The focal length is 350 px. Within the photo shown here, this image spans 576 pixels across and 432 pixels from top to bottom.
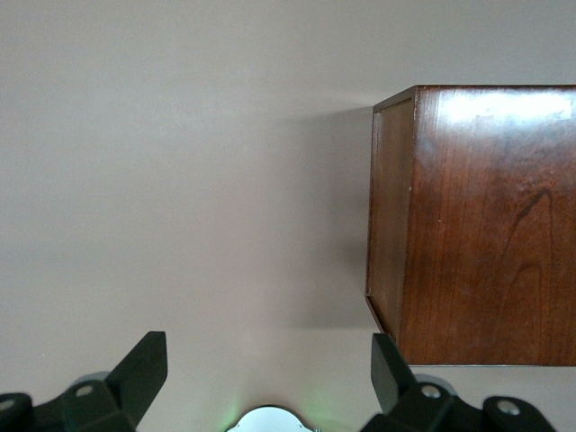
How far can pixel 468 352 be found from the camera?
44.0cm

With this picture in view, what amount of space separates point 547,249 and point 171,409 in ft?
2.35

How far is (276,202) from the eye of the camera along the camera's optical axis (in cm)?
61.5

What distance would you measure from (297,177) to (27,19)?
50.3cm

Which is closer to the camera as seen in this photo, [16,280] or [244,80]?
[244,80]

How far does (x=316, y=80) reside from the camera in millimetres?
573

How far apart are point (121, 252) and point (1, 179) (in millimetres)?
241

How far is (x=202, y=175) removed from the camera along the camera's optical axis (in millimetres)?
607

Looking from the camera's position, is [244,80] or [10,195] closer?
[244,80]

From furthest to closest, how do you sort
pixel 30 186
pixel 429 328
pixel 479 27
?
pixel 30 186, pixel 479 27, pixel 429 328

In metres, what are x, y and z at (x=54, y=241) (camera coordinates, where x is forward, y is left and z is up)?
(0.633, 0.433, -0.040)

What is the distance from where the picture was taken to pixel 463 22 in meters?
0.55

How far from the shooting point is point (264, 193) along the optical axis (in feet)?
2.01

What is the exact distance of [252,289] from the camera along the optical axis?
0.65 metres

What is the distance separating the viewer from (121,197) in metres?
0.62

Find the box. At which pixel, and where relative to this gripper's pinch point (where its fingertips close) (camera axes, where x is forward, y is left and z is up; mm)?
(476, 216), offset (240, -227, 66)

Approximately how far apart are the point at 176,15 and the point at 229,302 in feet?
1.64

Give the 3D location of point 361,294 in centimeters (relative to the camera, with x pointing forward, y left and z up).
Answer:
(64.9, -13.1, -13.9)
